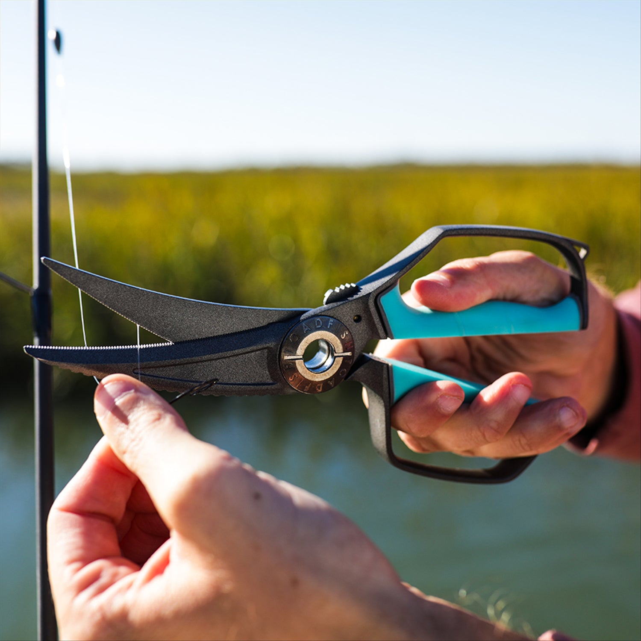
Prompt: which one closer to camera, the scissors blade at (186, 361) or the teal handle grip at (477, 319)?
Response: the scissors blade

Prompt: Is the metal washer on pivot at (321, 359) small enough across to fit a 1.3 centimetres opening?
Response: no

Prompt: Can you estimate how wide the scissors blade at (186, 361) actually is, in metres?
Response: 0.017 metres

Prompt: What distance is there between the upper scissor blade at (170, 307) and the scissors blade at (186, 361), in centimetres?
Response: 1.9 centimetres

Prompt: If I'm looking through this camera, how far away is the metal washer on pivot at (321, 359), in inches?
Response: 14.3 inches

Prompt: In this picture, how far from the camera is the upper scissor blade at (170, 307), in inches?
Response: 13.0 inches

